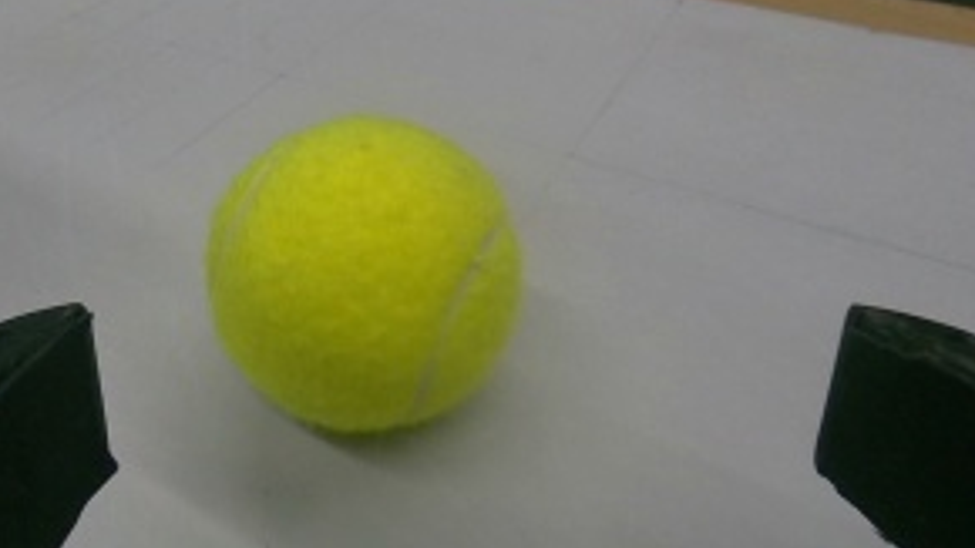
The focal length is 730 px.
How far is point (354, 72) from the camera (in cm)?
28.9
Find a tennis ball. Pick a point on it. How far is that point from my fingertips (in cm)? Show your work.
Where the fingertips would meet: at (456, 351), depth ≈ 11.2 cm
Tennis ball: at (361, 274), depth ≈ 12.9 cm
Ahead = object depth − fingertip depth = 12.9 − 11.2 = 1.7 cm
Right of the fingertips ≈ -1.5 cm
Down from the fingertips ≈ -1.3 cm
Distance = √(ahead² + right² + down²) = √(1.7² + (-1.5)² + (-1.3)²) = 2.6 cm
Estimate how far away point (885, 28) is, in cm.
32.2
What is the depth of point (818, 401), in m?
0.18
